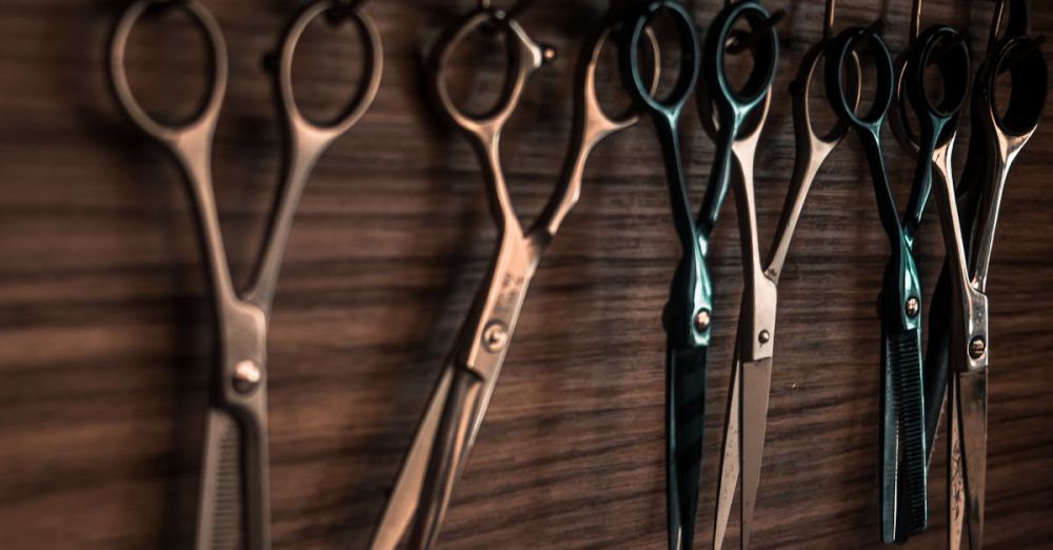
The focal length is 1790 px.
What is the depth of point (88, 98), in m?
0.450
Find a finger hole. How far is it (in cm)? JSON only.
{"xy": [479, 67], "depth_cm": 50.5}
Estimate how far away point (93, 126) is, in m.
0.451
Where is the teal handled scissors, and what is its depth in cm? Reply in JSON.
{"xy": [893, 294], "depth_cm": 55.4}
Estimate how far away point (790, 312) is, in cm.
58.4
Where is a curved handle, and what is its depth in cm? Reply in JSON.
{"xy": [584, 136], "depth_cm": 50.6}
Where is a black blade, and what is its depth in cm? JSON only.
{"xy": [684, 440], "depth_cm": 52.0}
